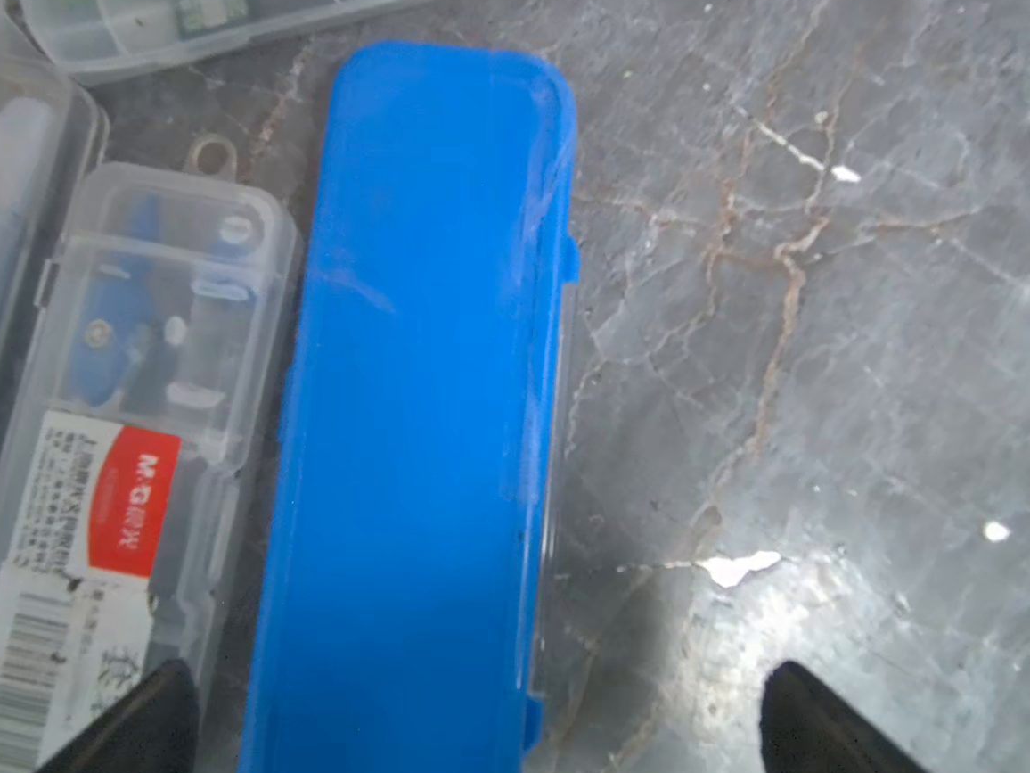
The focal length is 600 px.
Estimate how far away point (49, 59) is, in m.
0.13
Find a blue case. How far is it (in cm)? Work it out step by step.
Pixel: (396, 712)
Edge pixels: (282, 451), (546, 483)
Apparent size = √((546 - 282)² + (483 - 451)²) = 266 px
Physical size ≈ 4.9 cm
Distance from the camera = focal length · physical size / apparent size = 600 · 4.9 / 266 = 11.1 cm
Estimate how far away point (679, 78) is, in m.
0.14
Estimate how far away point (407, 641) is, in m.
0.11
